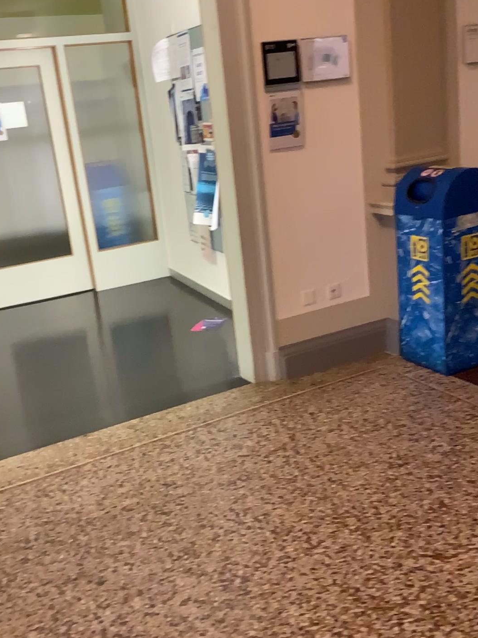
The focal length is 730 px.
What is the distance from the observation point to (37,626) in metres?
2.33

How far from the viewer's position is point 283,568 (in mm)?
2488

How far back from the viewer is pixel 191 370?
14.4 ft

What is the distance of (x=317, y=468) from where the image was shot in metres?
3.11

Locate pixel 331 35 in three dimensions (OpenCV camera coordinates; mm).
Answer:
(492, -1509, 3830)

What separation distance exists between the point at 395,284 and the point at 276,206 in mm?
847

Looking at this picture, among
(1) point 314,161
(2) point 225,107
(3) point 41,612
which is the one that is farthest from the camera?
(1) point 314,161

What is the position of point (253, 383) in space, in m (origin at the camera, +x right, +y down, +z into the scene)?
(0.08, 0.36, 4.03)

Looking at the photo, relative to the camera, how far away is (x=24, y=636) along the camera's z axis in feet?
7.51

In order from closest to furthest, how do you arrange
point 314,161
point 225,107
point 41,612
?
1. point 41,612
2. point 225,107
3. point 314,161

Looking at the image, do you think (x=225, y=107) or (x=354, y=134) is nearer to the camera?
(x=225, y=107)

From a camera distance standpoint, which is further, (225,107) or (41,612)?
(225,107)

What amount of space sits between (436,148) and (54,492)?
291cm

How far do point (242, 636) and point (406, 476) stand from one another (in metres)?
1.07

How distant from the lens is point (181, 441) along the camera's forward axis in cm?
347

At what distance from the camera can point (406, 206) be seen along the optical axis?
151 inches

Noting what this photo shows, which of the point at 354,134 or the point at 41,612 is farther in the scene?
the point at 354,134

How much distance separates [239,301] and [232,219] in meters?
0.45

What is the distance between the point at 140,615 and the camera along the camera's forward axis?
7.64ft

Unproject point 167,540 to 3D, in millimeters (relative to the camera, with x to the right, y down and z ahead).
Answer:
(-264, 819, 2708)

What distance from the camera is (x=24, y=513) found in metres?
2.99

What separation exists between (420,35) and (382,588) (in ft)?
9.96

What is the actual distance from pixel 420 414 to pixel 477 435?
0.33 meters
